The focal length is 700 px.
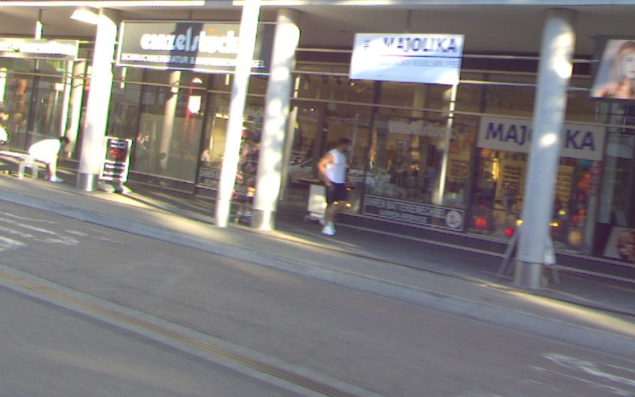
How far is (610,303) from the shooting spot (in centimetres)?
906

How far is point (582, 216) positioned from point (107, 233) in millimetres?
8217

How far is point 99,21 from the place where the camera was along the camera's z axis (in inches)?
618

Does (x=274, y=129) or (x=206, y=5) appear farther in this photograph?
(x=206, y=5)

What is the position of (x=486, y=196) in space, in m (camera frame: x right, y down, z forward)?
(3.34, -0.03, 13.58)

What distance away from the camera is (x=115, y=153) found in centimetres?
1636

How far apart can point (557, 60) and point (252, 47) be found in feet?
17.4

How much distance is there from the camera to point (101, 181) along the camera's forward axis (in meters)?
16.2

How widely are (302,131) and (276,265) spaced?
8823 millimetres

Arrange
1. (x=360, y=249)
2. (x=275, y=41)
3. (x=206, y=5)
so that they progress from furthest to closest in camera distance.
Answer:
(x=206, y=5) > (x=275, y=41) > (x=360, y=249)

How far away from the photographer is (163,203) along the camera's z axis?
15.8 m

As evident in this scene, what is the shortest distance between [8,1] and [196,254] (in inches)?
416

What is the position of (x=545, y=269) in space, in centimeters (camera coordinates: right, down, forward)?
(321, 97, 961)

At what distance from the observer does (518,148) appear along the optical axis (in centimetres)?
1311

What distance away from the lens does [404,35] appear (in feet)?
43.2

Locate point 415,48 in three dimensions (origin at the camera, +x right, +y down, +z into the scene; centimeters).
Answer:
(157, -231, 1097)

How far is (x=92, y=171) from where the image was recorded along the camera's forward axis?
15844mm

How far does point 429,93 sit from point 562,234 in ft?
15.0

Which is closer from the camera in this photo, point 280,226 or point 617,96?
point 617,96

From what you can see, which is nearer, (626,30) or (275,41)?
(626,30)

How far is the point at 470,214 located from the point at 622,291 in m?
3.87

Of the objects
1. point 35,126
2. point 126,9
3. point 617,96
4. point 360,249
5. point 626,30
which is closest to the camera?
point 617,96

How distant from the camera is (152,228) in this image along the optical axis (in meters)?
11.1
